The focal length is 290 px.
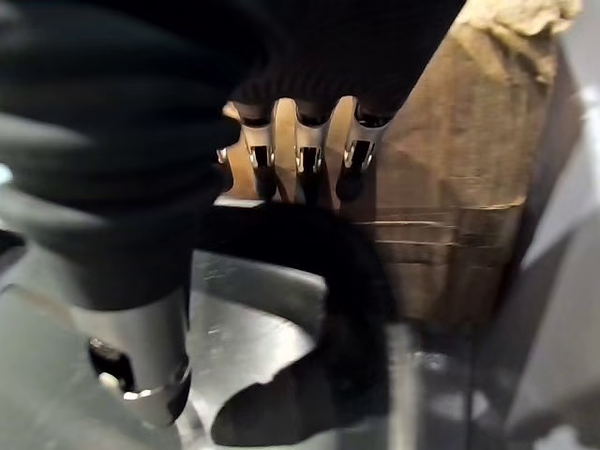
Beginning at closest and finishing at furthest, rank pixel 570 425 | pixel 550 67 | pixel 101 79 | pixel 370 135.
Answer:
1. pixel 101 79
2. pixel 370 135
3. pixel 570 425
4. pixel 550 67

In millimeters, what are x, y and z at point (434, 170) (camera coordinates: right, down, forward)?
(149, -70, 297)

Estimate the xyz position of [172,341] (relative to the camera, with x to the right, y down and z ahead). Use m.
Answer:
(-0.030, 0.027, 0.077)

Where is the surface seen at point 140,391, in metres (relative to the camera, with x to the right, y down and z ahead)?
(-0.038, 0.040, 0.077)

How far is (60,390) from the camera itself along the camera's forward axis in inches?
4.65

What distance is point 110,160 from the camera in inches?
1.91

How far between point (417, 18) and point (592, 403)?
0.21 meters

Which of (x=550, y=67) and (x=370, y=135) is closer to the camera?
(x=370, y=135)

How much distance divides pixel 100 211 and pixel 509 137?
0.32 m

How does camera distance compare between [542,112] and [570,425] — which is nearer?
[570,425]

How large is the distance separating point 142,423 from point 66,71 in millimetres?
104

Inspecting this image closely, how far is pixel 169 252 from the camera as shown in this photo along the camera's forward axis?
2.53 inches

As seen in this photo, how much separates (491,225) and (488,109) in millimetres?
119

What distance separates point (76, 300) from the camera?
6.3 centimetres

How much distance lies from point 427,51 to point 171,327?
0.10 m

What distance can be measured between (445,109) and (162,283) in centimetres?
29.1

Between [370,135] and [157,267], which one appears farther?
[370,135]

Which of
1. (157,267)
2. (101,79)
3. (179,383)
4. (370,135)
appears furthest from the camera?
(370,135)

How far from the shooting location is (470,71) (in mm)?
244

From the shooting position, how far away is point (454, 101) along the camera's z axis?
26.0cm

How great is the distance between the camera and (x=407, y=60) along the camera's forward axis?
0.264 ft

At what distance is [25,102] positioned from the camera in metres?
0.04

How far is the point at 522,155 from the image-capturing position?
0.27m
